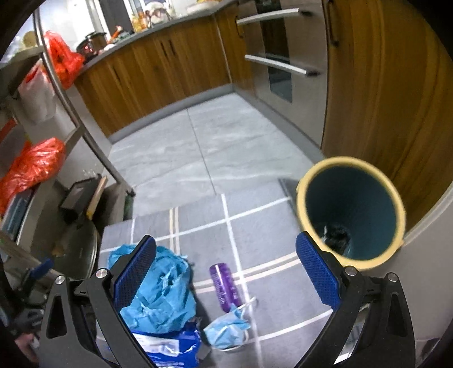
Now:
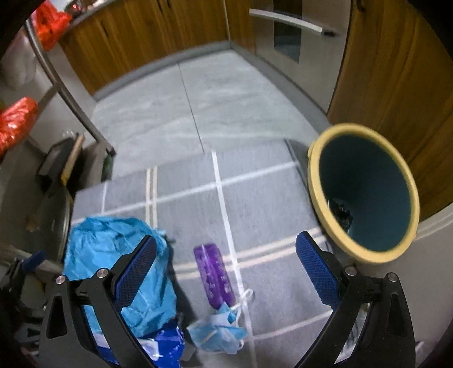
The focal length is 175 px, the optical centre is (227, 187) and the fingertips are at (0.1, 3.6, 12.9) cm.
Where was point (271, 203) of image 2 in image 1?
[269, 231]
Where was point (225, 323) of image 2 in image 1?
[233, 319]
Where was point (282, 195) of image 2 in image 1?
[277, 224]
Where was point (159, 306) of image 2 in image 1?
[182, 309]
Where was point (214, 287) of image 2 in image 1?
[225, 294]
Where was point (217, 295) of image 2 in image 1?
[228, 301]
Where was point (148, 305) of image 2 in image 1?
[174, 308]
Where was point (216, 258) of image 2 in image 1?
[227, 273]
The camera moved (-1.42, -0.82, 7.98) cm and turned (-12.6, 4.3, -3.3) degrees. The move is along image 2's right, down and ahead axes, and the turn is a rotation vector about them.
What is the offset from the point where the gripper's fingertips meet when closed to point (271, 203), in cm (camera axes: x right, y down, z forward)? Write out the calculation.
In image 1: (269, 231)
Lens distortion: small
Without the rotation = (269, 231) rotated by (12.6, -4.3, 3.3) degrees = (253, 193)
Parallax in x = 253 - 271 = -18 px
Pixels from centre = 253 - 227 = 26 px
Depth = (focal length × move right - pixels from centre × move ahead) / parallax = (175 × (-1.42) - 26 × 7.98) / (-18) = (-248.5 - 207.48) / (-18) = -455.98 / (-18) = 25.3 cm
Right of the camera ≈ 6.6 cm
Down from the camera ≈ 2.5 cm
From the fingertips = (right, down, depth) - fingertips = (6.6, 2.5, 25.3) - (0.1, 3.6, 12.9) = (6.5, -1.1, 12.4) cm
Is that point where the fingertips would close? no
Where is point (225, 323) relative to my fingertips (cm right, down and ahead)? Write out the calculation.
In image 1: (233, 319)
Lens distortion: noticeable, but triangulation still works here
Without the rotation = (233, 319) rotated by (12.6, -4.3, 3.3) degrees = (214, 266)
Parallax in y = 266 - 323 = -57 px
Pixels from centre = 266 - 187 = 79 px
Depth = (focal length × move down - pixels from centre × move ahead) / parallax = (175 × (-0.82) - 79 × 7.98) / (-57) = (-143.5 - 630.42) / (-57) = -773.92 / (-57) = 13.6 cm
Right of the camera ≈ -0.2 cm
Down from the camera ≈ 13.7 cm
From the fingertips = (right, down, depth) - fingertips = (-0.2, 13.7, 13.6) - (0.1, 3.6, 12.9) = (-0.3, 10.1, 0.7) cm
Is that point where the fingertips would close? no
